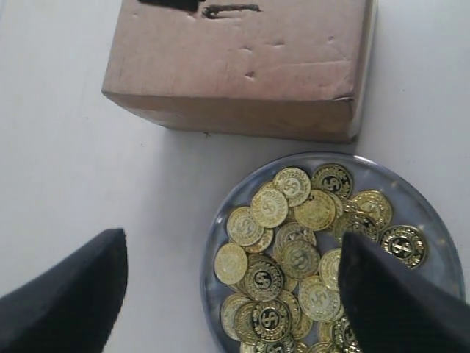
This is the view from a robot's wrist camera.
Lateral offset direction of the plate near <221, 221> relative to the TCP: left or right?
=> left
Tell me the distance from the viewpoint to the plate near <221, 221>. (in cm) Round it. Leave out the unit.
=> 33
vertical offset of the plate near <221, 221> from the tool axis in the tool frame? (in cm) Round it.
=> down by 10
